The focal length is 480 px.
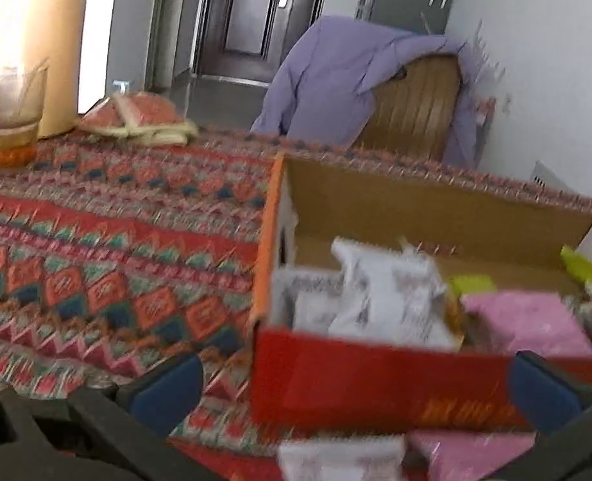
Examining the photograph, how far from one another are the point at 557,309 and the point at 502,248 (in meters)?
0.161

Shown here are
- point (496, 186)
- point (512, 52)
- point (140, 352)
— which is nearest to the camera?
point (140, 352)

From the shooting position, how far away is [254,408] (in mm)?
230

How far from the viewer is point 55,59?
0.513 m

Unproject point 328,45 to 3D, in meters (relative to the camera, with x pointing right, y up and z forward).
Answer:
(0.075, 0.505, 1.169)

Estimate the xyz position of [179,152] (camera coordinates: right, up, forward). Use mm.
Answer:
(-143, 105, 567)

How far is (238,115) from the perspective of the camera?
348.7cm

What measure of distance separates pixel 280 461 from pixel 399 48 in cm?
115.1

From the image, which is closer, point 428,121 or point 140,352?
point 140,352

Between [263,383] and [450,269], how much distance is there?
0.256 metres

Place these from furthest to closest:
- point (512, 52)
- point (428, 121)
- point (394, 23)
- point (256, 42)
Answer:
point (256, 42) → point (394, 23) → point (512, 52) → point (428, 121)

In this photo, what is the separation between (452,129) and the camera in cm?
121.1

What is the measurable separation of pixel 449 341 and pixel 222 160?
402mm

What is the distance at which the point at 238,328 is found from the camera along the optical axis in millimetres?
307

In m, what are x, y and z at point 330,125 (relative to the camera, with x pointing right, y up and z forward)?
(0.085, 0.294, 1.202)

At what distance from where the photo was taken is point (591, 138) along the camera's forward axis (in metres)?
1.247

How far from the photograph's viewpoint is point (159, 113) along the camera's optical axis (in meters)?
0.616

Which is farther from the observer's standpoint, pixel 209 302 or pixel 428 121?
pixel 428 121

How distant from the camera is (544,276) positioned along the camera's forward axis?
43.3cm

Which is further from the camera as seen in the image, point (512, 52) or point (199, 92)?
point (199, 92)

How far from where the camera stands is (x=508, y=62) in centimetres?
187.9

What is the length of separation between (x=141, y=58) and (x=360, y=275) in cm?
333.4

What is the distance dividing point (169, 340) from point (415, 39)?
1.117 m
